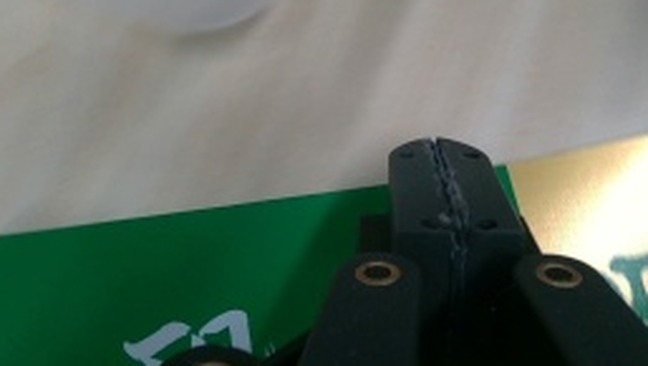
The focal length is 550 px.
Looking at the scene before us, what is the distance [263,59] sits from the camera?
12.5cm

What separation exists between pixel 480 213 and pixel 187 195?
63 mm

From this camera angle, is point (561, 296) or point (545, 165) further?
point (545, 165)

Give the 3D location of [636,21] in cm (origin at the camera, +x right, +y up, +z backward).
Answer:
(7.8, 4.0, -12.6)

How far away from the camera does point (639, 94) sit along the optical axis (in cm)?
12.1

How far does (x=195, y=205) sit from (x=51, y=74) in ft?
0.14

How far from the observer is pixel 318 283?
0.10 m

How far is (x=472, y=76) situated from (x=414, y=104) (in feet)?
0.05

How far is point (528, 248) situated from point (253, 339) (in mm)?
49

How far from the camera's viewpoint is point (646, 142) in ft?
0.38

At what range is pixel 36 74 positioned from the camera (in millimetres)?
124

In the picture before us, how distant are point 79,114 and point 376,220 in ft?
0.23

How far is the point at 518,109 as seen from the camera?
0.394ft

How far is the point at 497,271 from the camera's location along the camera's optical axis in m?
0.07

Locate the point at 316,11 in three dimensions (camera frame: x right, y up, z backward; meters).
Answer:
(-0.002, 0.040, -0.128)

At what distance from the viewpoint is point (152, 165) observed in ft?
0.39

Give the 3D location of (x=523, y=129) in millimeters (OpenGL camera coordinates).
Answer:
(45, 12, -119)

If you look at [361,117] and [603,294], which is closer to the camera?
[603,294]

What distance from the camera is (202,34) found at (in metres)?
0.13

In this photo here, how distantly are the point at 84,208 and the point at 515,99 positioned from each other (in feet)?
0.31
